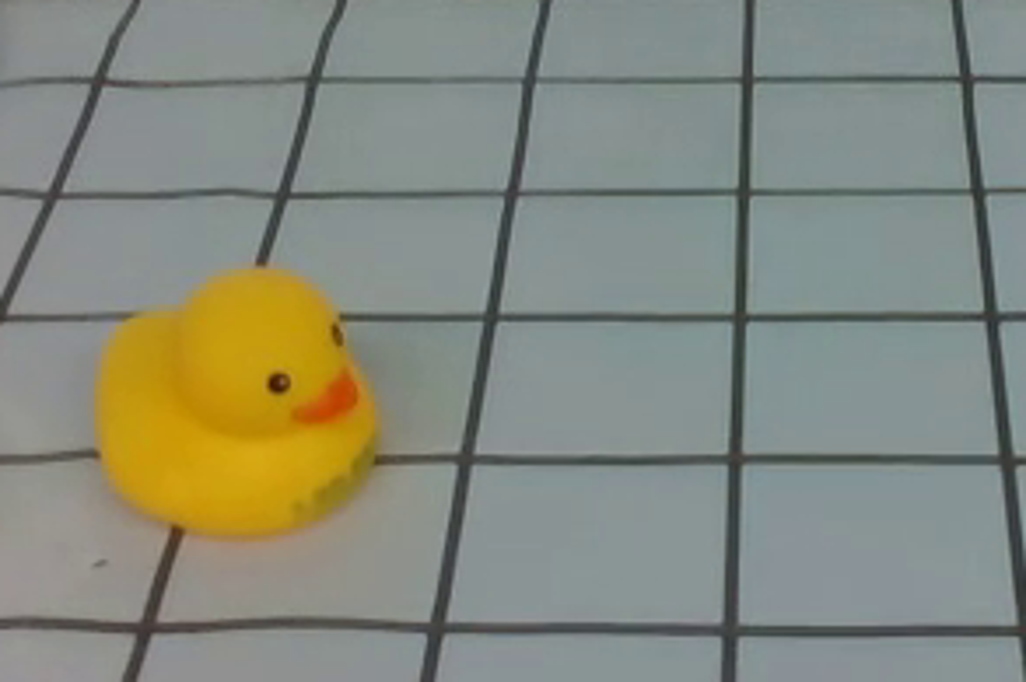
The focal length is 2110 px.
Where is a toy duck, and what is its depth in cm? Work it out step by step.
Pixel: (232, 393)
Edge pixels: (107, 466), (352, 363)
Apparent size = √((352 - 107)² + (466 - 363)²) = 266 px
Physical size ≈ 3.9 cm
Depth = focal length · physical size / apparent size = 2110 · 3.9 / 266 = 30.9 cm
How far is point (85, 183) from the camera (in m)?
0.375
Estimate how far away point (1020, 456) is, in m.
0.321
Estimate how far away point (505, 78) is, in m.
0.398
